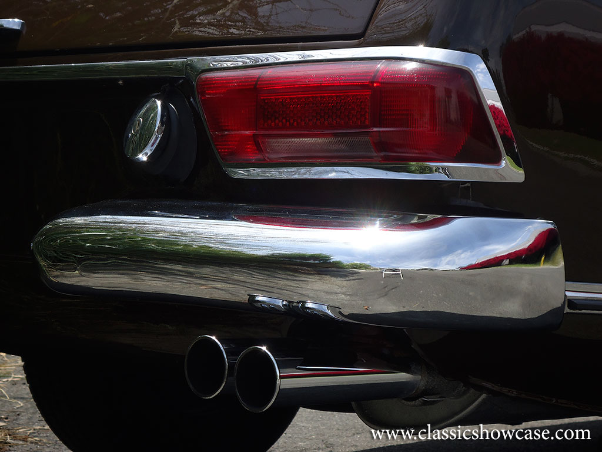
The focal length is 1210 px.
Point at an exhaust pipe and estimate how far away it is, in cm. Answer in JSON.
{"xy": [311, 382], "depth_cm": 117.9}
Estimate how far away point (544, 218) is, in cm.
120.2
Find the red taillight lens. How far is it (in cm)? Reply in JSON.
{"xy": [348, 113], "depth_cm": 119.7}
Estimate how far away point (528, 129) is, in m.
1.185
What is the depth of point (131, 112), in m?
1.380
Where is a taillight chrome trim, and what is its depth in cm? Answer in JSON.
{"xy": [380, 169], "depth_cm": 120.4}
